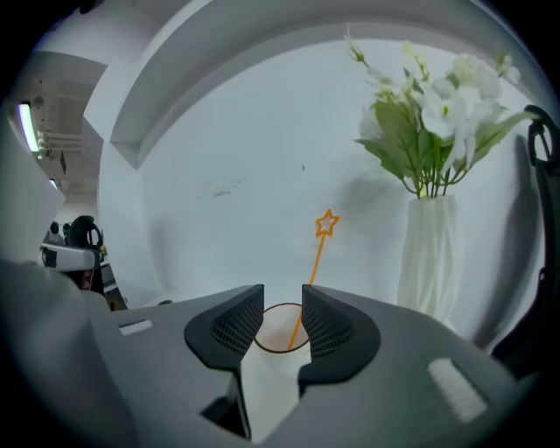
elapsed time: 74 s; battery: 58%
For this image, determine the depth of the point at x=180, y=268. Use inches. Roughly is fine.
~15 in
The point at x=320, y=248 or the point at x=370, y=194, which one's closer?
The point at x=370, y=194
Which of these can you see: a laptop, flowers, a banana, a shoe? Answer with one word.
Flowers
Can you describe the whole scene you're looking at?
My dark gripper jaws are in front of a white container with a thin orange stick in it, topped by a star outline. To the right is a white vase of white flowers with green leaves, against a pale wall. Some dark equipment and a bright light are visible off to the left.
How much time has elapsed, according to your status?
74 seconds
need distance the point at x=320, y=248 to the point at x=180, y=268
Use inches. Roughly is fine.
~18 in
